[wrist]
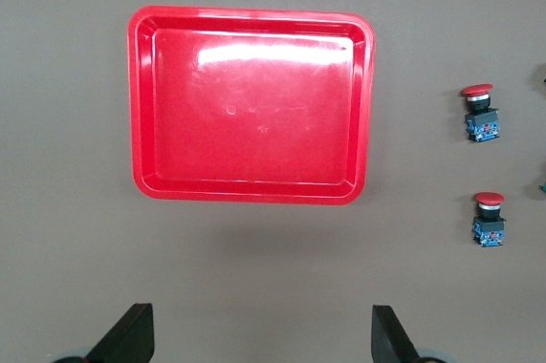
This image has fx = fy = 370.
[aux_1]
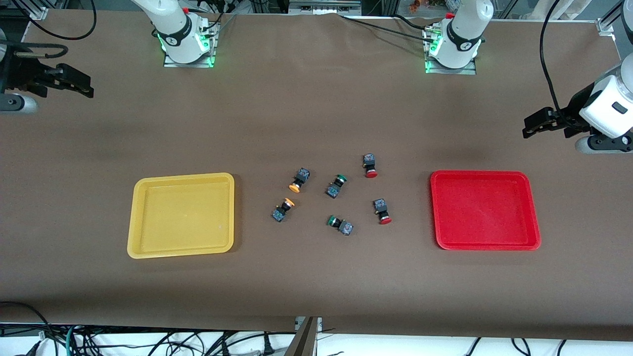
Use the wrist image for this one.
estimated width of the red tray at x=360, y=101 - 33 cm
